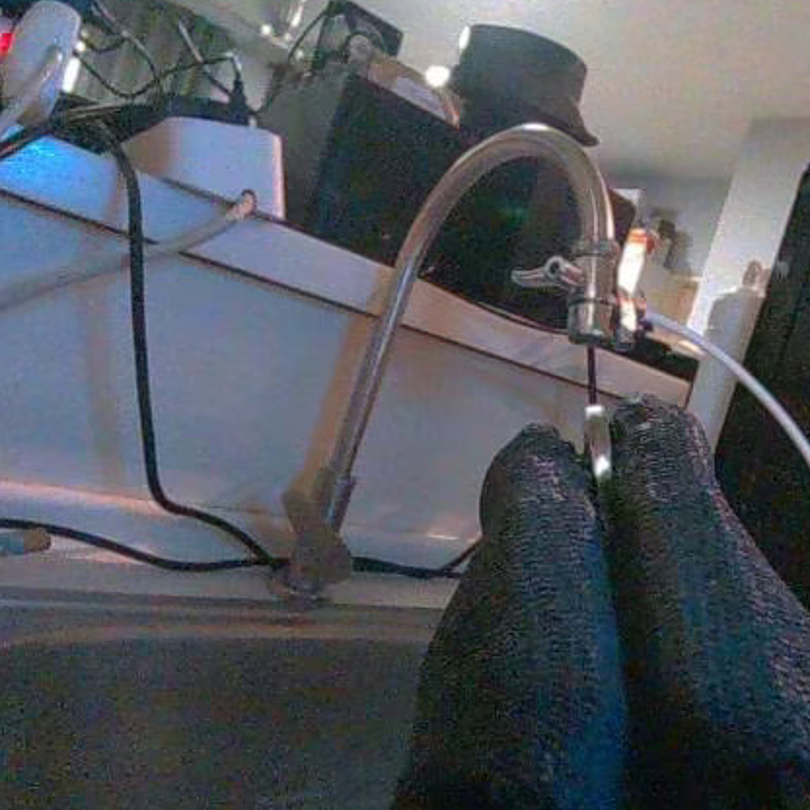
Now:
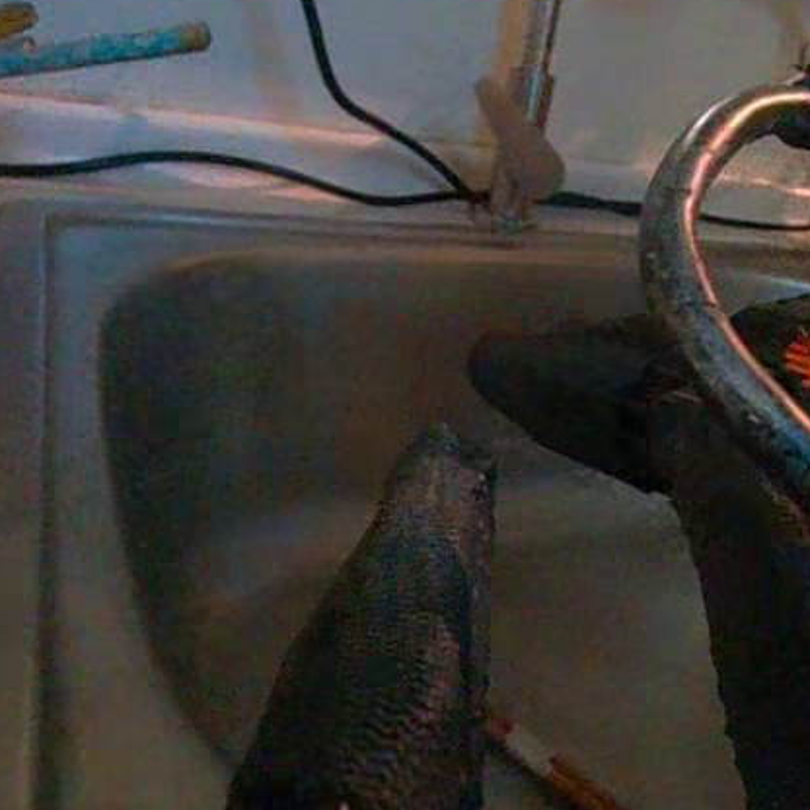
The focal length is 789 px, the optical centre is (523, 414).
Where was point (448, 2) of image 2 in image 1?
[276, 410]
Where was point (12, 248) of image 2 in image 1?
out of view
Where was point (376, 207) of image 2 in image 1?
[185, 572]
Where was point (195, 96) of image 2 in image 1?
[31, 472]
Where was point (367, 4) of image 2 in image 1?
[205, 409]
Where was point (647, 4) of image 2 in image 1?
[444, 414]
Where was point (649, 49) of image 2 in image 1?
[444, 446]
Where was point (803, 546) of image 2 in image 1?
on the gripper
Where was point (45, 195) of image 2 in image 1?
out of view
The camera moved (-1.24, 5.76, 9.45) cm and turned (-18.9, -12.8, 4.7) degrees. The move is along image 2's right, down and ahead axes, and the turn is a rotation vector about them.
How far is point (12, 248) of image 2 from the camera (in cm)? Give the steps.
Same point in image 1: out of view, so can't triangulate
Depth by eye ≈ 29.2 cm
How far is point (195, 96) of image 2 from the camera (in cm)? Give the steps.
Same point in image 1: (31, 472)
Lens distortion: small
With the camera's turn undone = (31, 472) rotated by (18.9, 12.8, -4.7) degrees = (238, 245)
Parallax in y = 245 - 96 = 149 px
Pixels from centre = 245 - 414 = -169 px
Depth = (focal length * move down - pixels from centre * move ahead) / parallax = (789 * 5.76 - (-169) * 9.45) / 149 = (4544.64 - (-1597.05)) / 149 = 6141.69 / 149 = 41.2 cm
